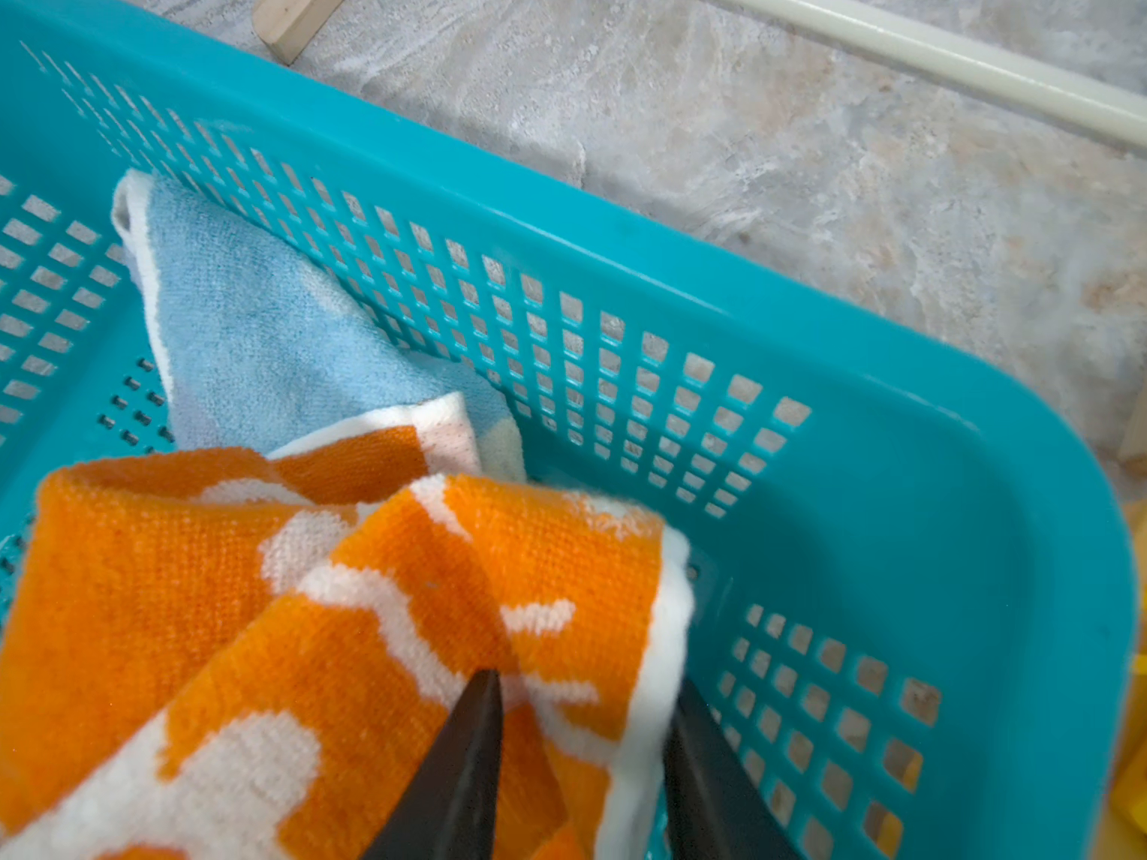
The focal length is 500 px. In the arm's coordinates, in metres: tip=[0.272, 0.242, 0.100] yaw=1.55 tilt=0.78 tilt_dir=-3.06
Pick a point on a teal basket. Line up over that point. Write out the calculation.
Teal basket: at (893, 508)
Going straight down, the gripper lands at: (597, 697)
Offset right in the image ≈ 0.062 m
Offset up in the image ≈ 0.034 m
Image right, in the arm's axes = (cos(yaw), sin(yaw)) = (cos(1.55), sin(1.55)) = (0.021, 1.000)
Image up, in the arm's axes = (-sin(yaw), cos(yaw)) = (-1.000, 0.021)
Move = offset right × image right + offset up × image up = 0.062 × (0.021, 1.000) + 0.034 × (-1.000, 0.021) = (-0.033, 0.063) m
Goal = tip + move = (0.272, 0.242) + (-0.033, 0.063) = (0.239, 0.305) m
Distance to move = √((-0.033)² + 0.063²) = 0.071 m
Lined up to begin with (within 0.02 m)? 0.071 ≥ 0.02, so no
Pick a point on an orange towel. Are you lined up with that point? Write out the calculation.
Orange towel: at (253, 629)
Going straight down, the gripper lands at: (597, 697)
Offset right in the image ≈ -0.060 m
Offset up in the image ≈ 0.011 m
Image right, in the arm's axes = (cos(yaw), sin(yaw)) = (cos(1.55), sin(1.55)) = (0.021, 1.000)
Image up, in the arm's axes = (-sin(yaw), cos(yaw)) = (-1.000, 0.021)
Move = offset right × image right + offset up × image up = -0.060 × (0.021, 1.000) + 0.011 × (-1.000, 0.021) = (-0.012, -0.060) m
Goal = tip + move = (0.272, 0.242) + (-0.012, -0.060) = (0.260, 0.182) m
Distance to move = √((-0.012)² + (-0.060)²) = 0.061 m
Lined up (within 0.02 m)? 0.061 ≥ 0.02, so no
